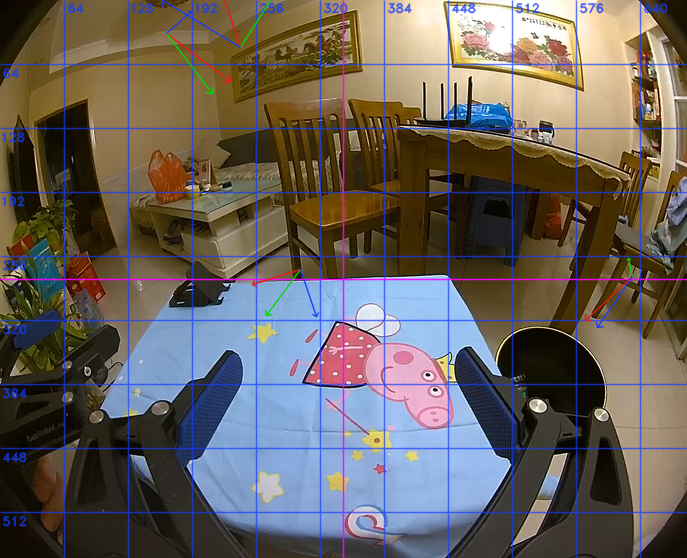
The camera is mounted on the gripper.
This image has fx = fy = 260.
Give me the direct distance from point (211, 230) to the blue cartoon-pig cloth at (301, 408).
135.1cm

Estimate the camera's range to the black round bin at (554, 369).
39.4cm

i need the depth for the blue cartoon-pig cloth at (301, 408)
29.8cm

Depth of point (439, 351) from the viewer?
36.6cm

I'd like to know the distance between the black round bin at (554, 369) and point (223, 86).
423.3cm

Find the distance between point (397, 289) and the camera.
49.7cm

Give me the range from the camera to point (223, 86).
265.8cm

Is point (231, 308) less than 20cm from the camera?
no

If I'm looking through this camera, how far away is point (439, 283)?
50.7cm

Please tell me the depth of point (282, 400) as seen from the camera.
31.0cm

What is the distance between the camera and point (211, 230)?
135.4cm

